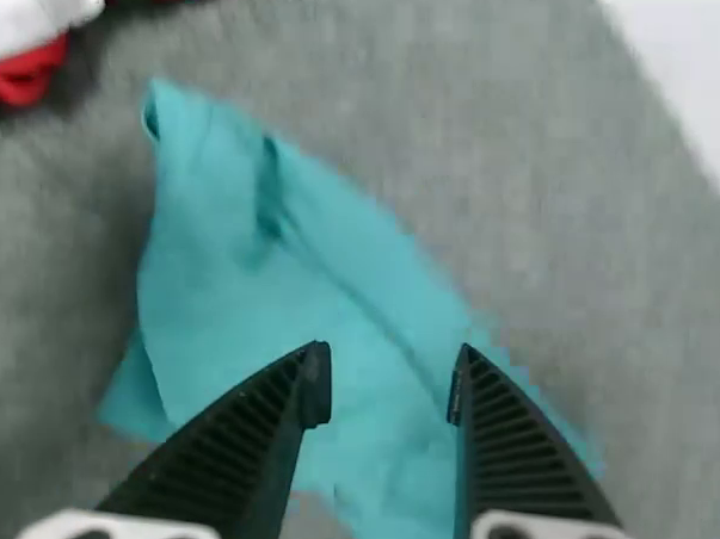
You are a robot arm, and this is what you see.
How far away does the spot at pixel column 71, row 496 sit from the point where this was shot? Give it in inches. Answer in JSON.
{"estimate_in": 10.3}
Is the spot at pixel column 572, row 252 located more distant from the camera compared to the spot at pixel column 543, row 450? Answer in JSON.
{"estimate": true}
What's the distance from my viewpoint to the spot at pixel column 48, row 63? Give it in inches. Answer in JSON.
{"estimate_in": 9.6}
How far off is the spot at pixel column 154, row 351 from whoever took this picture? Give it in inches. Answer in JSON.
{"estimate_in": 10.4}
Camera distance of the spot at pixel column 443, row 359? Give it in inches. Answer in JSON.
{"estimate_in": 11.9}
From the camera, how far is the spot at pixel column 260, row 234? Give it in inches. Answer in JSON.
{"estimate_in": 11.2}
